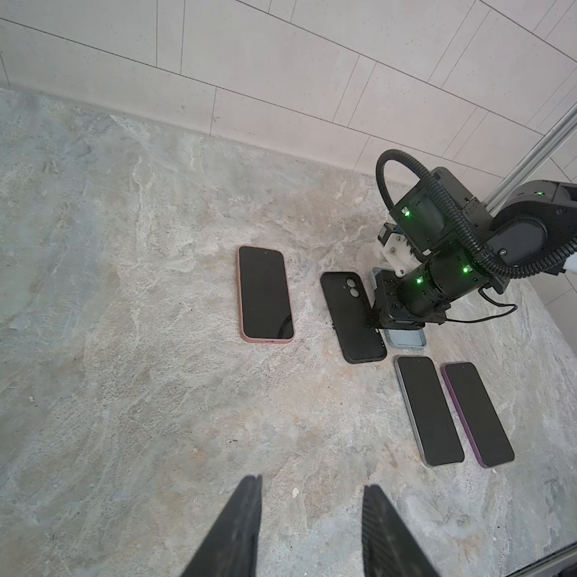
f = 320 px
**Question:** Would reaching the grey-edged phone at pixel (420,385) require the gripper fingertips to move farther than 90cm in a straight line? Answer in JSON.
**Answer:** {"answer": false}

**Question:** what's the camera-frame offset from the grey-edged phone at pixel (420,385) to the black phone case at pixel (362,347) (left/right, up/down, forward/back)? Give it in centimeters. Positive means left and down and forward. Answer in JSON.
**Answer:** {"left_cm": 8.7, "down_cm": -5.4, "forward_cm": -0.2}

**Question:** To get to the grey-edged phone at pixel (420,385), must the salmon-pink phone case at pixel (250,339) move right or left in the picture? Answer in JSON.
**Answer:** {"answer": "right"}

